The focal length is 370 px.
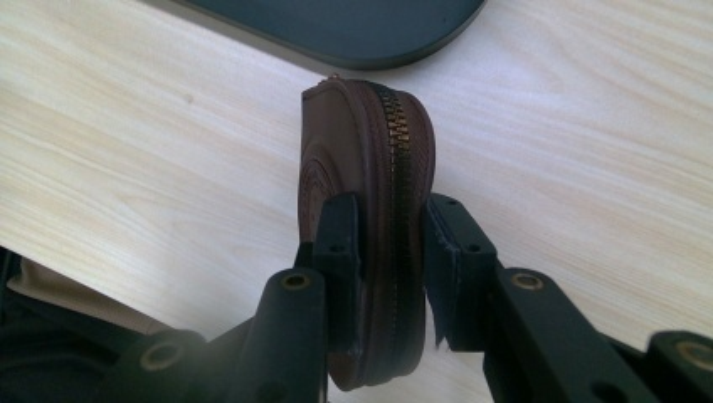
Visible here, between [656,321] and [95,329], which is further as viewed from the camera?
[95,329]

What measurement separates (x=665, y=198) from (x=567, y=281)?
0.070 meters

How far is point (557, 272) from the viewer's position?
0.716ft

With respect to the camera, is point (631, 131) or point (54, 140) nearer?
point (631, 131)

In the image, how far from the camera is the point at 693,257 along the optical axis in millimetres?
208

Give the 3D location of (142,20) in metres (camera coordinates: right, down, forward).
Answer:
(-0.133, -0.112, 0.225)

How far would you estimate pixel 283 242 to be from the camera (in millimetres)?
235

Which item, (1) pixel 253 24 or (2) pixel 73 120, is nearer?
(1) pixel 253 24

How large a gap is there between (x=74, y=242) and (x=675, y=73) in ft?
1.263

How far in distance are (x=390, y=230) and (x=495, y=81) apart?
0.144m

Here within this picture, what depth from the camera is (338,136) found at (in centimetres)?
12.3

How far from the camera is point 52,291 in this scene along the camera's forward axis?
32.9 cm

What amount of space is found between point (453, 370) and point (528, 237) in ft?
0.321

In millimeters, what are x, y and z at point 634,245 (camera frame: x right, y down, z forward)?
(163, 26, 211)

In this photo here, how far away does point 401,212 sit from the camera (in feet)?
0.347

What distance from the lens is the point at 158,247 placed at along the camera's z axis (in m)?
0.246

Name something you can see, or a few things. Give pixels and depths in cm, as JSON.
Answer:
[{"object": "brown zipped leather pouch", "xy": [362, 158], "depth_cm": 10.8}]

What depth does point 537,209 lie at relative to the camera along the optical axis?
0.215 metres
